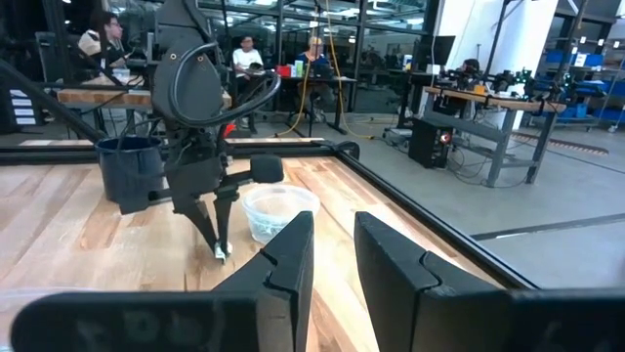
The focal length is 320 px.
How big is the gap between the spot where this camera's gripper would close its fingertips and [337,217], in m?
0.41

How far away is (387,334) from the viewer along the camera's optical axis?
76 millimetres

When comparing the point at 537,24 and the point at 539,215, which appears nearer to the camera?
the point at 539,215

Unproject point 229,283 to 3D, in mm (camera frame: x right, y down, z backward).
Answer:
(-16, 22, -63)

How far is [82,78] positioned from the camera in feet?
5.33

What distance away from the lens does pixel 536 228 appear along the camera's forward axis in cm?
228.1

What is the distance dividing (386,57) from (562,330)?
5.01 metres

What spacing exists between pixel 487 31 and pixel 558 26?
3.680ft

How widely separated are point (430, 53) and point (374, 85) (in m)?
1.28

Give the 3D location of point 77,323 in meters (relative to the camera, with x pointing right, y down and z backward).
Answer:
(-0.026, 0.017, -0.036)

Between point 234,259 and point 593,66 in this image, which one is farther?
point 593,66

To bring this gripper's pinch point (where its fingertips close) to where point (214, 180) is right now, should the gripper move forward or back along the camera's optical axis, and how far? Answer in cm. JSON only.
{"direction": "forward", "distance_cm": 22.8}

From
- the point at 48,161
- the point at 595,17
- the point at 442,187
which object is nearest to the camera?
the point at 48,161

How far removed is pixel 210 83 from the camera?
0.948 ft

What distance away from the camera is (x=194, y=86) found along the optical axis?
0.28 m

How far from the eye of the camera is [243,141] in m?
0.78

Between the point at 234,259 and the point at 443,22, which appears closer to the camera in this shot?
the point at 234,259

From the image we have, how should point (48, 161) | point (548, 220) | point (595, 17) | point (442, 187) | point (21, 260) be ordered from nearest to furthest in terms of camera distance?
point (21, 260), point (48, 161), point (548, 220), point (442, 187), point (595, 17)

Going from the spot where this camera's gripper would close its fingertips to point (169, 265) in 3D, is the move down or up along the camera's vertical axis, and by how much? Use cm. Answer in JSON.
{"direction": "down", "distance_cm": 8.8}

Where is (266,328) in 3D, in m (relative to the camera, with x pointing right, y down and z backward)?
(-0.006, 0.020, -0.042)

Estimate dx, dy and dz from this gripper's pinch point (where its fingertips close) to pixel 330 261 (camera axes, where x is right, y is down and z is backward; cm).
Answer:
(1.5, 9.2, -29.7)

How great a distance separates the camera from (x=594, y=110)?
483.7 cm

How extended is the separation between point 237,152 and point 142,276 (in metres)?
0.42

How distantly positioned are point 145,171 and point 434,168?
10.389ft

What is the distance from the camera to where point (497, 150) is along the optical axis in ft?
9.33

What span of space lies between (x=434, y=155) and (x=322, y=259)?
303.3 cm

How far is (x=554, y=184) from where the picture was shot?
10.362ft
